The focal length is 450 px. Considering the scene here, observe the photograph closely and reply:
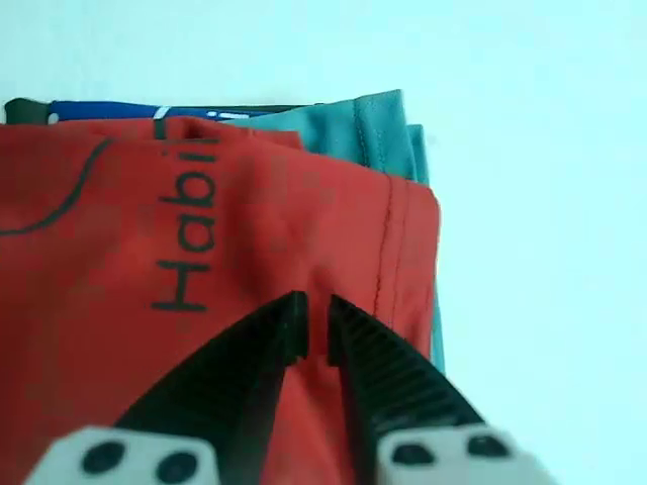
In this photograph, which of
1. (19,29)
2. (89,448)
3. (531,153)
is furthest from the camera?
(531,153)

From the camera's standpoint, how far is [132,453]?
73 millimetres

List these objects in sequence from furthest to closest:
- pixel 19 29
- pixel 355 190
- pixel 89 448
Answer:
pixel 19 29 → pixel 355 190 → pixel 89 448

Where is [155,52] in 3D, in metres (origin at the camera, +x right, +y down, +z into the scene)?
(-0.093, -0.099, 0.237)

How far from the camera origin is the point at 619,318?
0.858 feet

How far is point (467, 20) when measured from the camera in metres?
0.281

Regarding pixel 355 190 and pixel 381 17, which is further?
pixel 381 17

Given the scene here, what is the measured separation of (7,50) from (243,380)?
0.226m

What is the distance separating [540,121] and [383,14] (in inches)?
4.49

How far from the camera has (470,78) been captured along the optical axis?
0.274 m

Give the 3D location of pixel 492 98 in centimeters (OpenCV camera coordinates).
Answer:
(9.4, -8.7, 27.4)

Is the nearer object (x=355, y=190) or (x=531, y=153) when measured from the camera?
(x=355, y=190)

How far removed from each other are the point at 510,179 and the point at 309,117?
0.133 metres

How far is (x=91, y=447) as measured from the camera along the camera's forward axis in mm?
73

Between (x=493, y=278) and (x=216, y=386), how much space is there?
195mm

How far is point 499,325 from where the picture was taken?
24.8 cm

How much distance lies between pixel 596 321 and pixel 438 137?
0.138 m

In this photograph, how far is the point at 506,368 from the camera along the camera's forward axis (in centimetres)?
24.5

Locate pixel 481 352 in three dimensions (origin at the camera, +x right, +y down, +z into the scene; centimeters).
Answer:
(7.8, 5.8, 24.3)

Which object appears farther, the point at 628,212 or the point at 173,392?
the point at 628,212

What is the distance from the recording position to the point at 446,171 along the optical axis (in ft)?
0.851

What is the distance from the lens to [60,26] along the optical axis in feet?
0.752

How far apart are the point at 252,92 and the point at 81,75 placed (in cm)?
8.3
